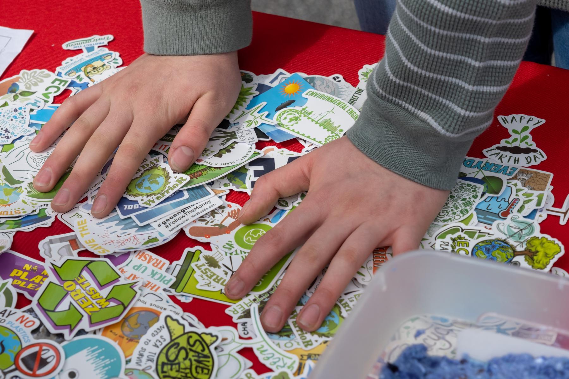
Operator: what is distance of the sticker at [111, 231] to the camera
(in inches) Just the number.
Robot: 22.7
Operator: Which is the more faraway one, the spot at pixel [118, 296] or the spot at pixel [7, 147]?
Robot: spot at pixel [7, 147]
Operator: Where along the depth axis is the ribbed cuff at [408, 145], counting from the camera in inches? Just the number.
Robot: 22.7
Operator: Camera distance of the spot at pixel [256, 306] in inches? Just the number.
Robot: 20.8
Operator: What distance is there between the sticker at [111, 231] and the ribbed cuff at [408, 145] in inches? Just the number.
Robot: 9.3
